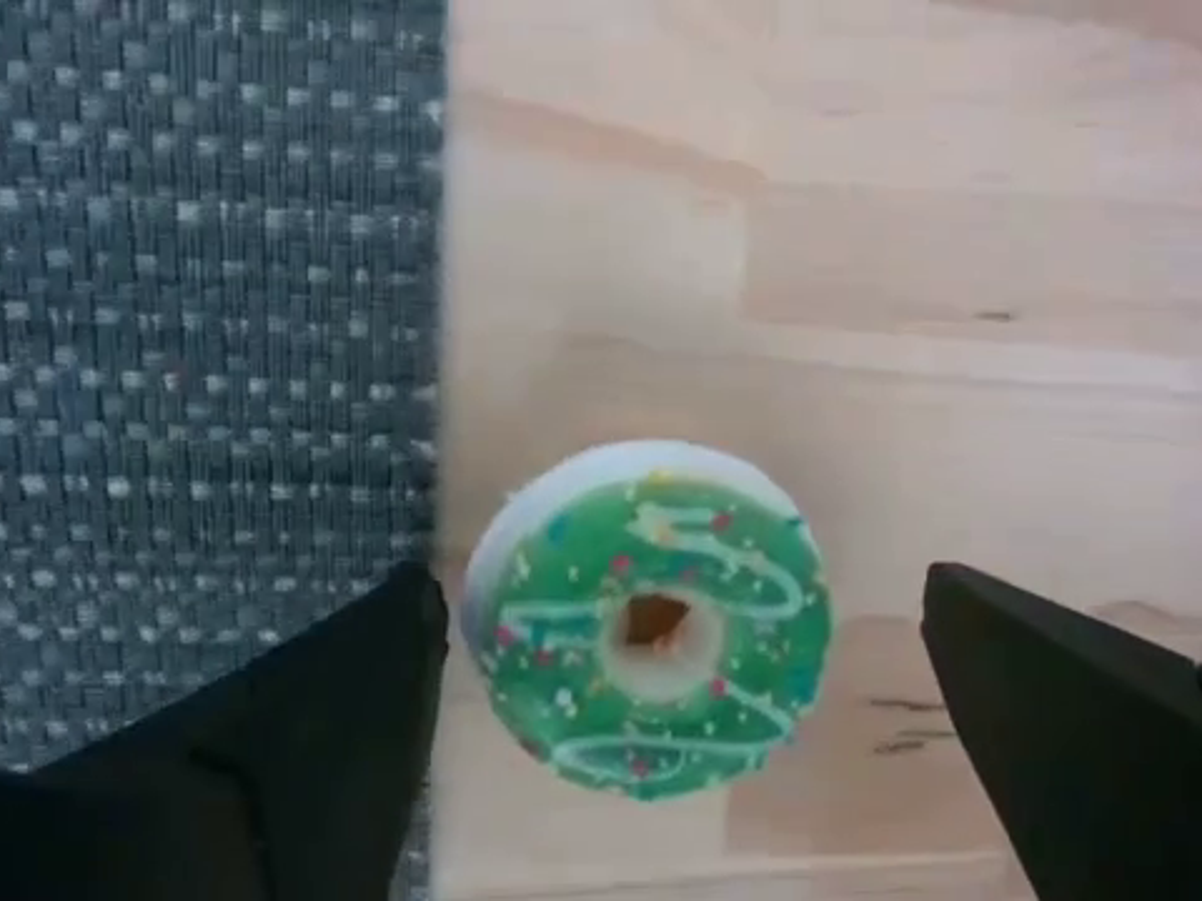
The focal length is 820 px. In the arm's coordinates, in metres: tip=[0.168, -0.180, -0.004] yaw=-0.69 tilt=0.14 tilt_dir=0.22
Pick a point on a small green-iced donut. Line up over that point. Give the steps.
Small green-iced donut: at (699, 641)
Going straight down, the gripper lands at: (694, 595)
Offset right in the image ≈ 0.001 m
Offset up in the image ≈ -0.008 m
Image right, in the arm's axes = (cos(yaw), sin(yaw)) = (cos(-0.69), sin(-0.69)) = (0.771, -0.637)
Image up, in the arm's axes = (-sin(yaw), cos(yaw)) = (0.637, 0.771)
Move = offset right × image right + offset up × image up = 0.001 × (0.771, -0.637) + (-0.008) × (0.637, 0.771) = (-0.004, -0.007) m
Goal = tip + move = (0.168, -0.180) + (-0.004, -0.007) = (0.164, -0.187) m
Length of the move = √((-0.004)² + (-0.007)²) = 0.008 m
Lined up already (within 0.02 m)? 0.008 < 0.02, so yes
